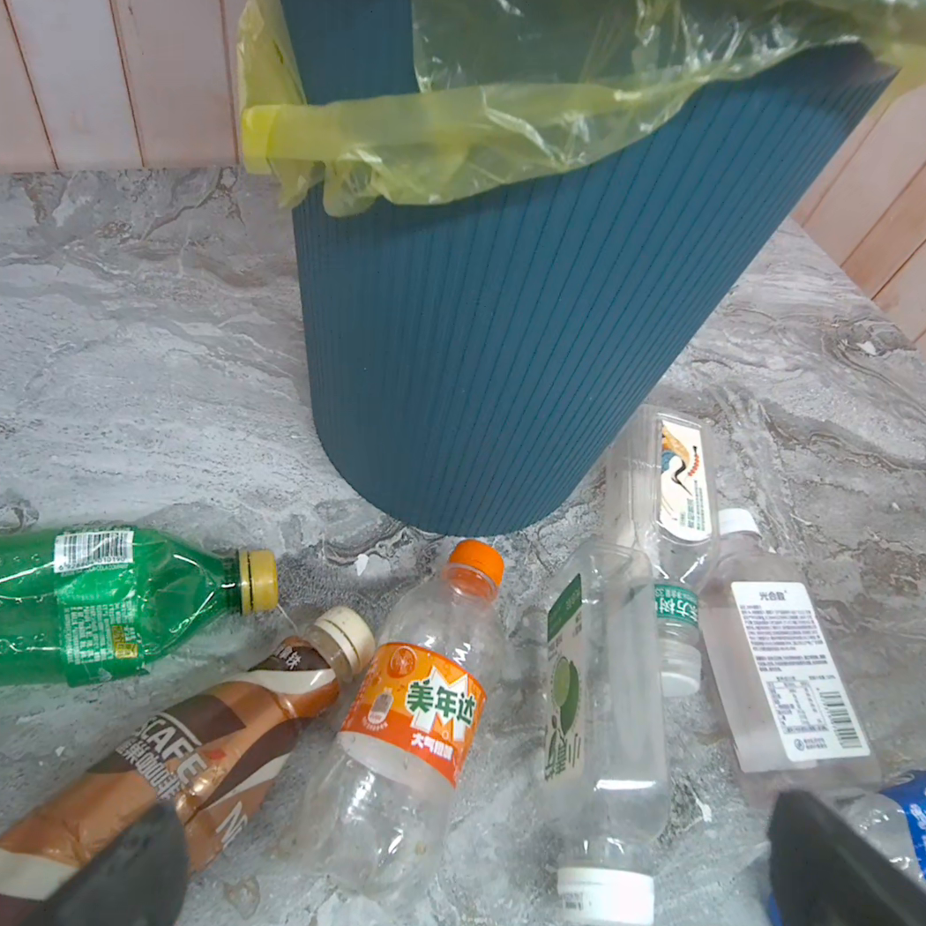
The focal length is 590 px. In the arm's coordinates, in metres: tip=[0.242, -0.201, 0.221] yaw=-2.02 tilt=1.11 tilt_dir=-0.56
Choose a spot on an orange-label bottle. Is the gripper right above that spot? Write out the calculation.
Orange-label bottle: pixel (421, 697)
Spot straight below the gripper: (370, 914)
Error right in the picture ≈ 0.011 m
Error up in the picture ≈ 0.070 m
Picture right, in the arm's axes = (cos(yaw), sin(yaw)) = (cos(-2.02), sin(-2.02)) = (-0.434, -0.901)
Picture up, in the arm's axes = (-sin(yaw), cos(yaw)) = (0.901, -0.434)
Move = error right · picture right + error up · picture up = 0.011 · (-0.434, -0.901) + 0.070 · (0.901, -0.434) = (0.058, -0.040) m
Target = tip + move = (0.242, -0.201) + (0.058, -0.040) = (0.300, -0.241) m
Distance to move = √(0.058² + (-0.040)²) = 0.070 m
Lined up (within 0.02 m)? 0.070 ≥ 0.02, so no
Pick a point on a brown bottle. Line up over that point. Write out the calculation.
Brown bottle: pixel (204, 758)
Spot straight below the gripper: (370, 914)
Error right in the picture ≈ -0.071 m
Error up in the picture ≈ 0.044 m
Picture right, in the arm's axes = (cos(yaw), sin(yaw)) = (cos(-2.02), sin(-2.02)) = (-0.434, -0.901)
Picture up, in the arm's axes = (-sin(yaw), cos(yaw)) = (0.901, -0.434)
Move = error right · picture right + error up · picture up = -0.071 · (-0.434, -0.901) + 0.044 · (0.901, -0.434) = (0.070, 0.045) m
Target = tip + move = (0.242, -0.201) + (0.070, 0.045) = (0.312, -0.156) m
Distance to move = √(0.070² + 0.045²) = 0.083 m
Lined up to begin with (within 0.02 m)? 0.083 ≥ 0.02, so no
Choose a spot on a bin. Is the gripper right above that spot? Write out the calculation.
Bin: pixel (504, 314)
Spot straight below the gripper: (370, 914)
Error right in the picture ≈ 0.020 m
Error up in the picture ≈ 0.166 m
Picture right, in the arm's axes = (cos(yaw), sin(yaw)) = (cos(-2.02), sin(-2.02)) = (-0.434, -0.901)
Picture up, in the arm's axes = (-sin(yaw), cos(yaw)) = (0.901, -0.434)
Move = error right · picture right + error up · picture up = 0.020 · (-0.434, -0.901) + 0.166 · (0.901, -0.434) = (0.141, -0.090) m
Target = tip + move = (0.242, -0.201) + (0.141, -0.090) = (0.383, -0.291) m
Distance to move = √(0.141² + (-0.090)²) = 0.167 m
Lined up (within 0.02 m)? 0.167 ≥ 0.02, so no
